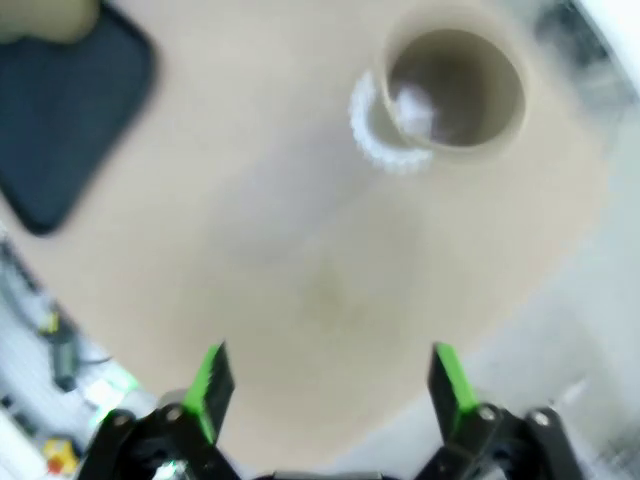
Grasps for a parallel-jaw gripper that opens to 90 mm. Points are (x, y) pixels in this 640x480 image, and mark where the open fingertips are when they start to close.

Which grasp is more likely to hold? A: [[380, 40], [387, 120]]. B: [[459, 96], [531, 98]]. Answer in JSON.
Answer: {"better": "B", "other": "finger_hits_object"}

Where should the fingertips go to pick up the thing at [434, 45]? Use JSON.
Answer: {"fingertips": [[373, 72], [439, 163]]}

